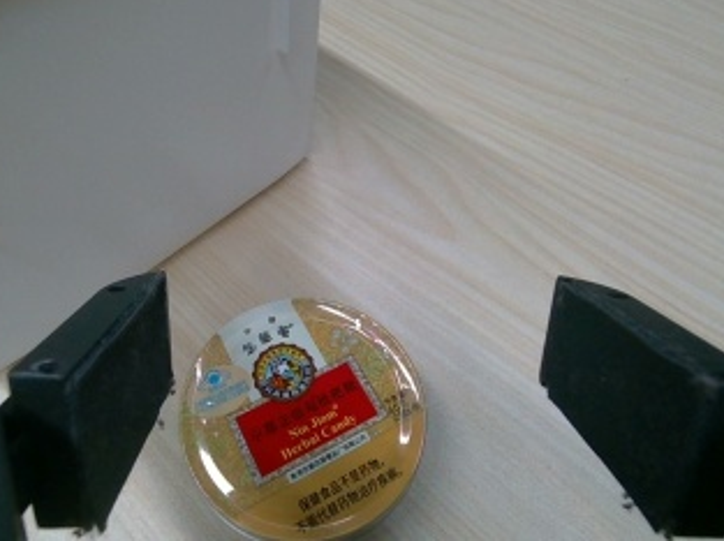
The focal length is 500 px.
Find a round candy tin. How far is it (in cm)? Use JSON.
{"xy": [306, 414], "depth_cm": 14.0}
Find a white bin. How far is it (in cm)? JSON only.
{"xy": [56, 121], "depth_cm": 12.1}
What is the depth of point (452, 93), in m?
0.253
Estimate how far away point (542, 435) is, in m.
0.162
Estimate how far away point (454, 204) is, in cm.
21.3
